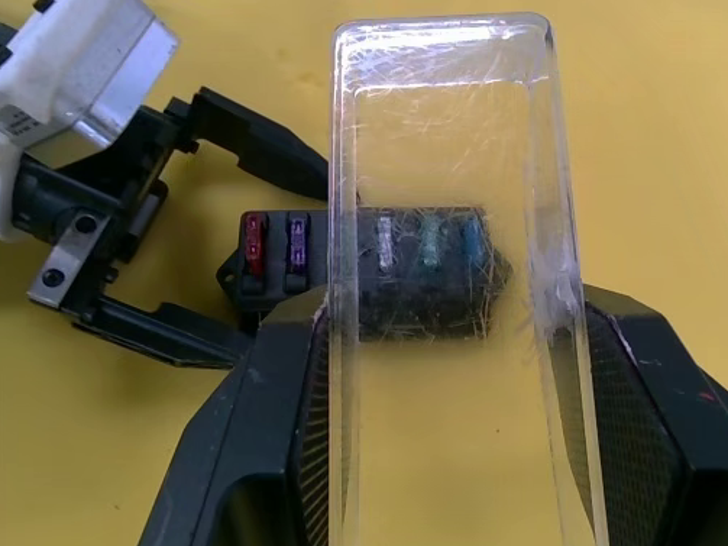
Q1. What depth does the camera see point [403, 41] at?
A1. Roughly 98 mm from the viewpoint.

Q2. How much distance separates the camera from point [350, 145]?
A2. About 99 mm.

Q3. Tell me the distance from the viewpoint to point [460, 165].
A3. 101 mm from the camera.

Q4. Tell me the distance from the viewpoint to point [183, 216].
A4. Close to 238 mm.

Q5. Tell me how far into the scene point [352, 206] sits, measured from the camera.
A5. About 96 mm.

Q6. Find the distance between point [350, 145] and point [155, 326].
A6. I'd say 117 mm.

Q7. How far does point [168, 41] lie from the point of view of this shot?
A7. 151 mm from the camera.

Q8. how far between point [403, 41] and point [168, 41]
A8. Close to 81 mm.

